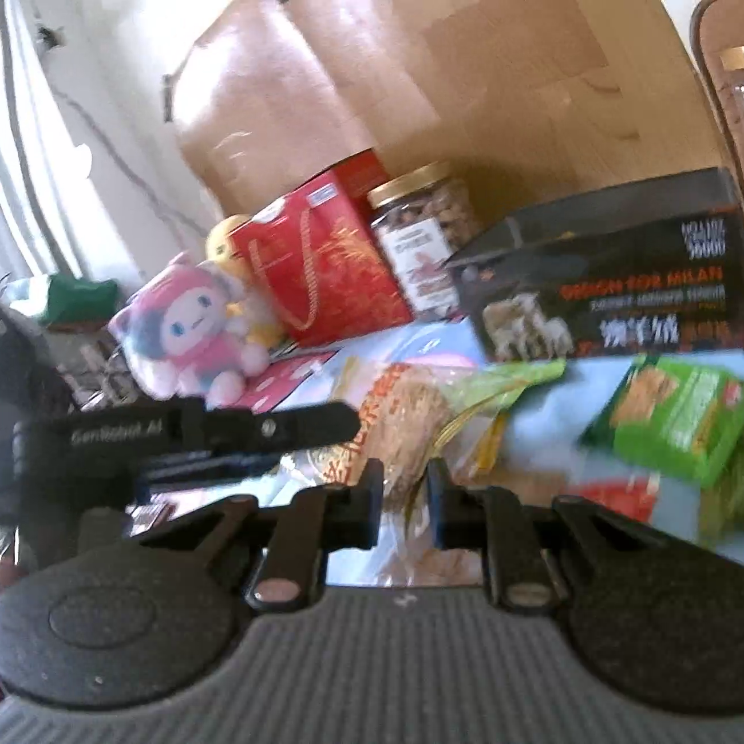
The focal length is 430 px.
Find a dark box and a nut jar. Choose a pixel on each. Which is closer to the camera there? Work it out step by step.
Dark box: pixel (634, 267), depth ≈ 20.4 cm
Nut jar: pixel (424, 218), depth ≈ 38.9 cm
Depths: 20.4 < 38.9
Closer to the camera: dark box
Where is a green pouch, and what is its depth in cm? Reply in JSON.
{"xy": [676, 416], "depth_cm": 16.0}
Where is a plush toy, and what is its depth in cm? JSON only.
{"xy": [177, 334], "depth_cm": 48.1}
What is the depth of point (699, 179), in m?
0.23
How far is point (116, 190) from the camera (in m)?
0.66
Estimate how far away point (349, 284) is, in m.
0.48
